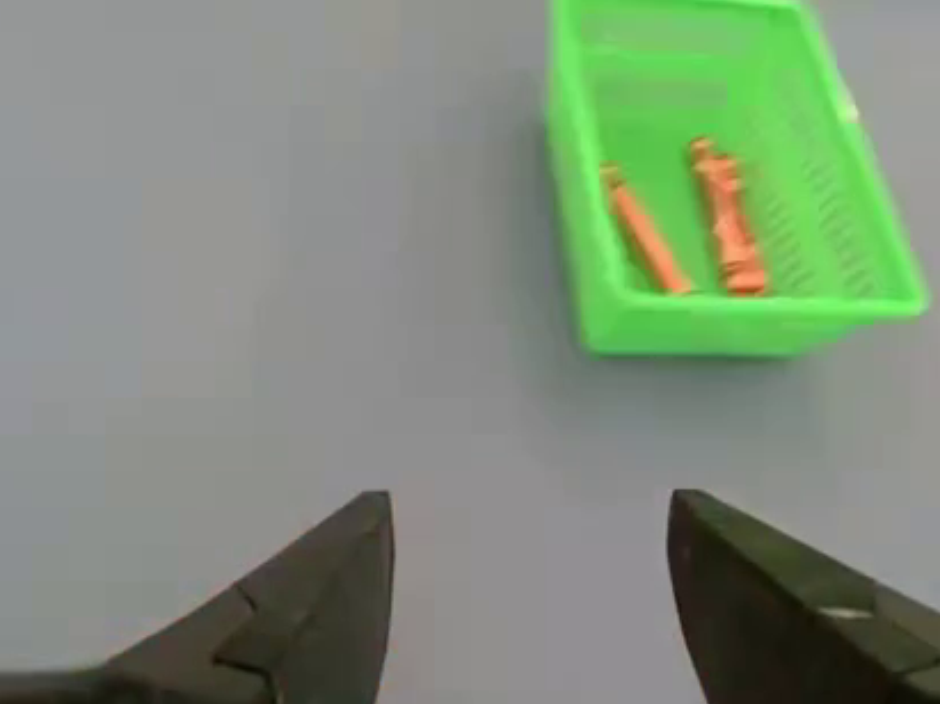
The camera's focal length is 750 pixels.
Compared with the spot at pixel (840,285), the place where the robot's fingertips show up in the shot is lower.
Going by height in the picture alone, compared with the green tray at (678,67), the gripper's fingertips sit lower.
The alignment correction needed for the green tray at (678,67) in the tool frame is 8.0 cm to the right and 7.9 cm up.
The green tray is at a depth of 31.9 cm.
